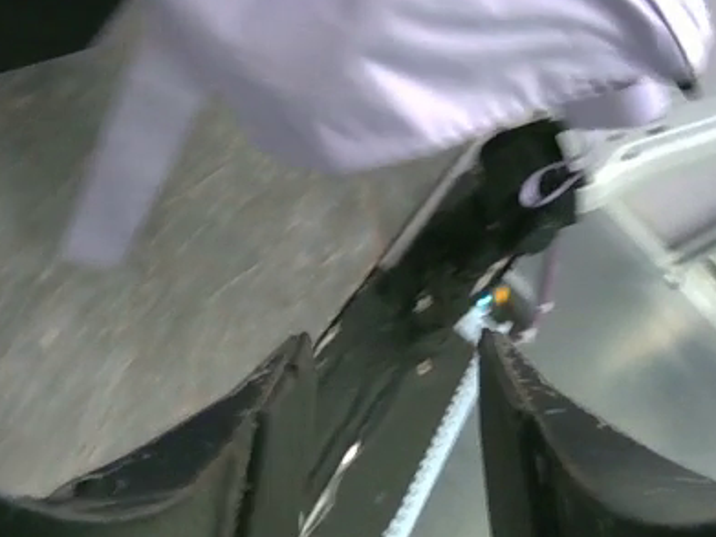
How much distance separates the camera from the spot at (323, 189), in mm?
591 millimeters
Give me the range from the camera to the spot at (127, 312). Answer in mm.
451 millimeters
What's the depth of the spot at (229, 220) in this frame, in mm?
524 millimeters
